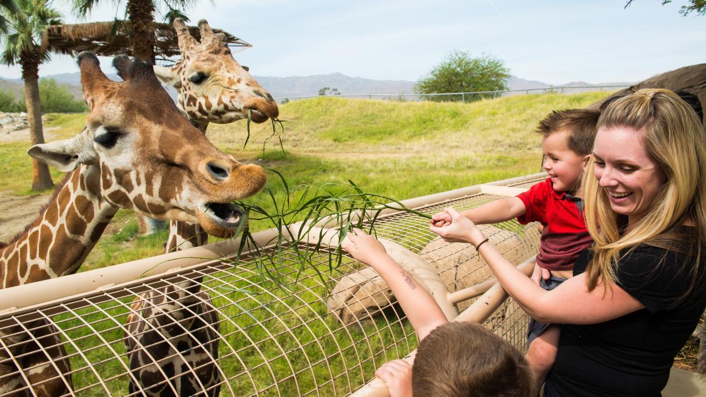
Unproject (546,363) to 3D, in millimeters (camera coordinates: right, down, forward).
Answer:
(826, 705, 1946)

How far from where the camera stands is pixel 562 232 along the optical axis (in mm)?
2459

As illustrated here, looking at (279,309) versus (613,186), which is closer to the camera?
(613,186)

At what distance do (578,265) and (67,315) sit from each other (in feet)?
14.5

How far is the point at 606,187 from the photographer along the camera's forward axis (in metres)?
1.60

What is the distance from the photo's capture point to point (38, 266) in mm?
2549

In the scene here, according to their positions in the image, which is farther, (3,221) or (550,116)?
(3,221)

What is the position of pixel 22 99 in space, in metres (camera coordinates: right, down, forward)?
(-38.54, -11.60, 53.28)

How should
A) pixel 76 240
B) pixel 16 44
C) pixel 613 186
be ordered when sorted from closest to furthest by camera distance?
pixel 613 186 → pixel 76 240 → pixel 16 44

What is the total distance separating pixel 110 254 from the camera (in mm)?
7504

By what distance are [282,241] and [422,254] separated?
3.81ft

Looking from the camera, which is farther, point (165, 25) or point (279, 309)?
point (165, 25)

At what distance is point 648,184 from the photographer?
59.7 inches

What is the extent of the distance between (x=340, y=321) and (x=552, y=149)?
1545 millimetres

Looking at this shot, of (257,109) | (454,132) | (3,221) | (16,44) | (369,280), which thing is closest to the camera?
(369,280)

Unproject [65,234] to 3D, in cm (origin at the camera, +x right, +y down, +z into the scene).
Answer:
(-160, 20, 254)

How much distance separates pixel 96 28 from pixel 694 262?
45.4 feet

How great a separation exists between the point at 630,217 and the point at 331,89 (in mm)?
68303

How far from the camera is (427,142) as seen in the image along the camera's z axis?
1889 cm

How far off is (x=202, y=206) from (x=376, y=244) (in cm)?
98

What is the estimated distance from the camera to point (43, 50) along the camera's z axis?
45.9ft

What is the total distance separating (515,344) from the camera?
278 cm

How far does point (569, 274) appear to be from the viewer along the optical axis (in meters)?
2.35
